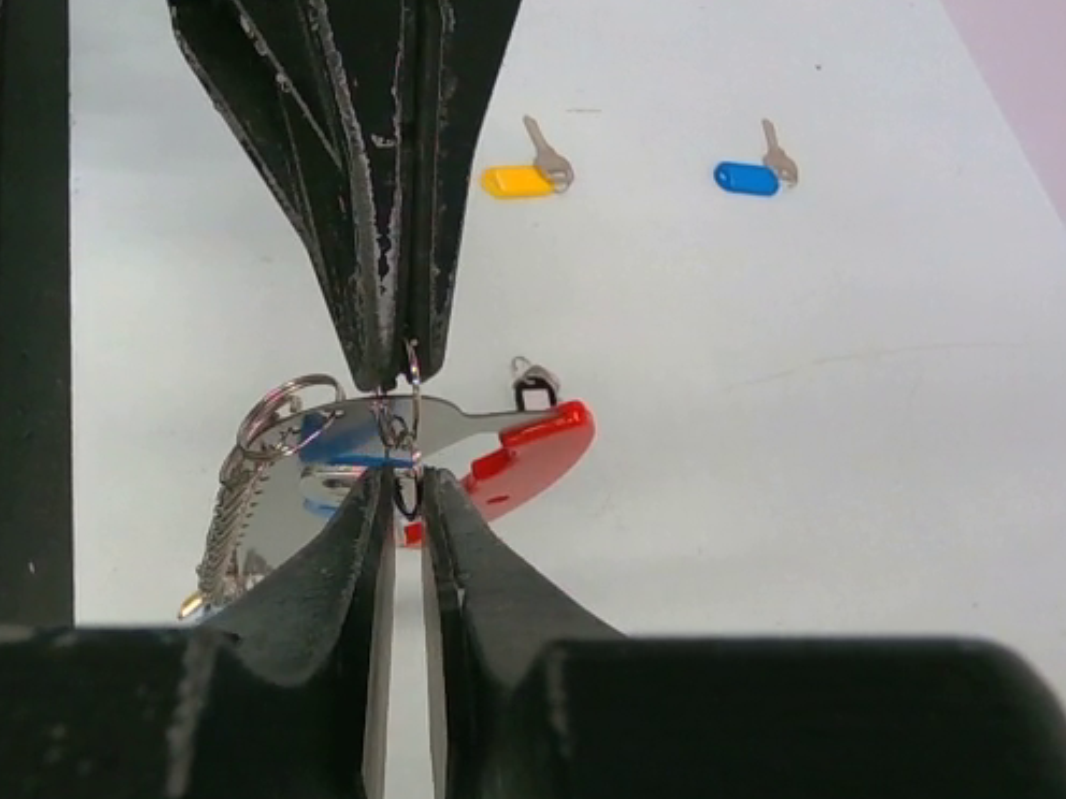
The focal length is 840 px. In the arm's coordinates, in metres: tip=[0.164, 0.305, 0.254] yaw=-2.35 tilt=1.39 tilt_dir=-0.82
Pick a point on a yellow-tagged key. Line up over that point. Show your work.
Yellow-tagged key: pixel (506, 181)
Spot straight below the gripper: (267, 690)
Error right in the image: about 0.114 m
Error up in the image: about 0.290 m
Image right, in the arm's axes = (cos(yaw), sin(yaw)) = (cos(-2.35), sin(-2.35)) = (-0.703, -0.711)
Image up, in the arm's axes = (-sin(yaw), cos(yaw)) = (0.711, -0.703)
Move = error right * image right + error up * image up = 0.114 * (-0.703, -0.711) + 0.290 * (0.711, -0.703) = (0.126, -0.285) m
Target = tip + move = (0.164, 0.305) + (0.126, -0.285) = (0.290, 0.020) m
Length of the move = sqrt(0.126^2 + (-0.285)^2) = 0.312 m
Already lined up (within 0.02 m)? 0.312 >= 0.02, so no
